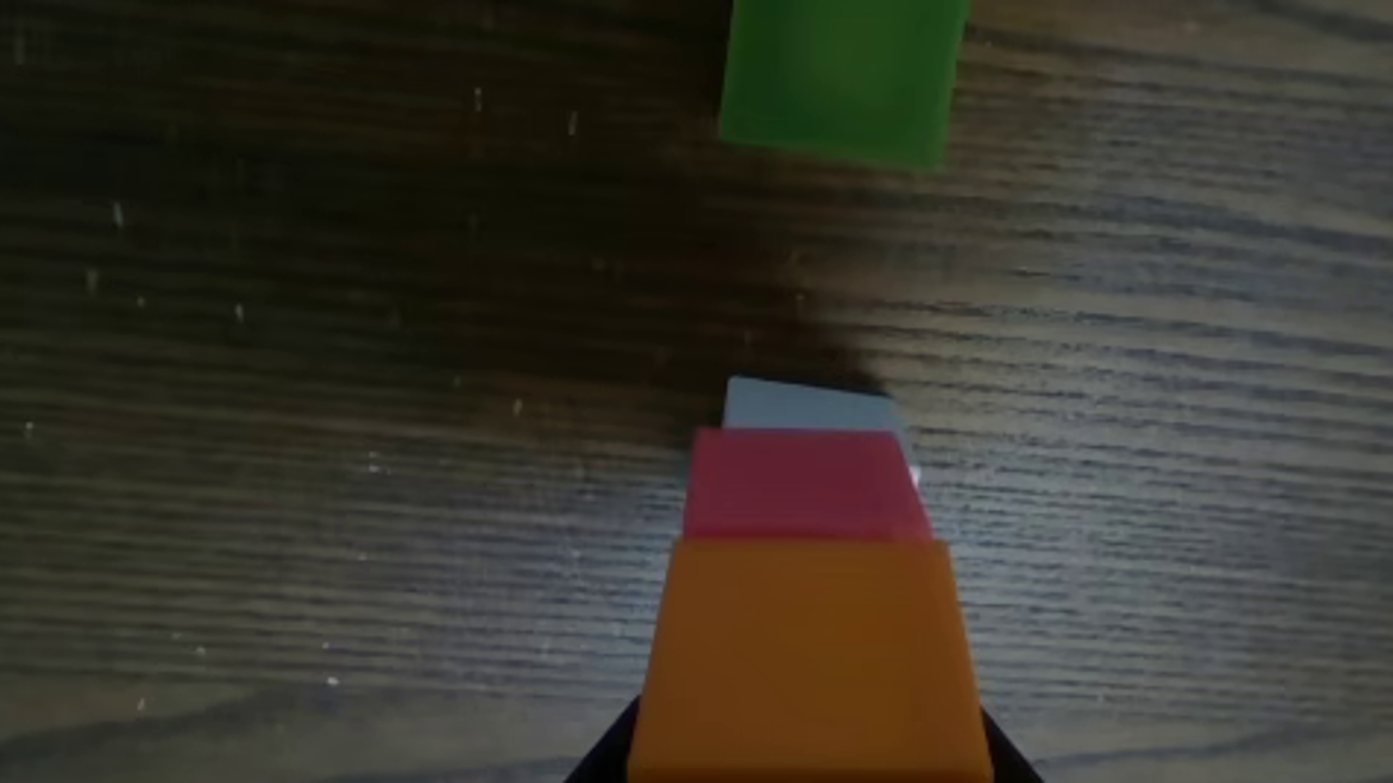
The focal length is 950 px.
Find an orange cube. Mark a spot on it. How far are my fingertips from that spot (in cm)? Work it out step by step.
Where the fingertips would meet: pixel (796, 759), depth ~ 9.6 cm
Orange cube: pixel (810, 761), depth ~ 7.3 cm
Forward = object depth - fingertip depth = 7.3 - 9.6 = -2.3 cm
Right of the fingertips ~ 0.1 cm
Down from the fingertips ~ -0.9 cm
Total distance = sqrt(forward**2 + right**2 + down**2) = sqrt((-2.3)**2 + 0.1**2 + (-0.9)**2) = 2.5 cm
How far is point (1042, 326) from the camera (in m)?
0.144
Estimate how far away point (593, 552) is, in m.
0.154
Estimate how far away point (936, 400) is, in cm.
14.7
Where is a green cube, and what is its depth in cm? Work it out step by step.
Location: (851, 10)
Edge pixels: (735, 17), (958, 51)
Apparent span = sqrt((958 - 735)**2 + (51 - 17)**2) = 226 px
Real span ~ 2.5 cm
Distance from the camera = focal length * real span / apparent span = 950 * 2.5 / 226 = 10.5 cm
